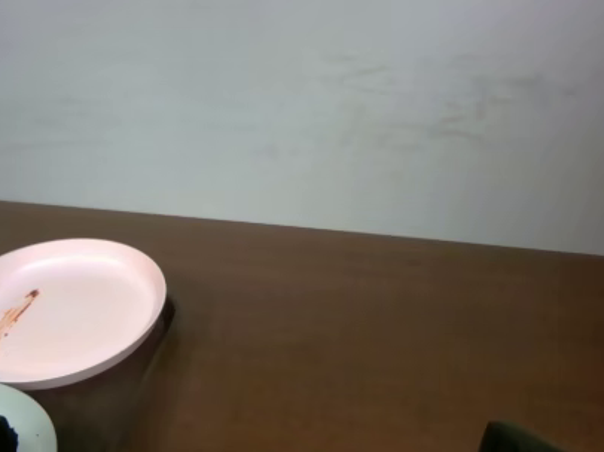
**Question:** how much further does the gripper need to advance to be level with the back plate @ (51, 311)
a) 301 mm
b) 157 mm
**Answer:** a)

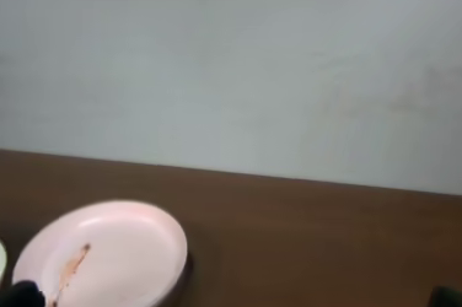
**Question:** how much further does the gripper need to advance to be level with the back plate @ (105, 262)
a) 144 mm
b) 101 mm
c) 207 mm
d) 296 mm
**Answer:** d)

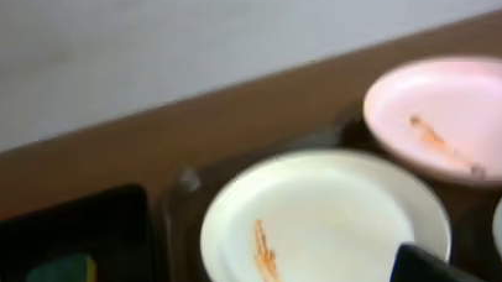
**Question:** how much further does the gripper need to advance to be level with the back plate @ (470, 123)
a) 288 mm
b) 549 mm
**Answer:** a)

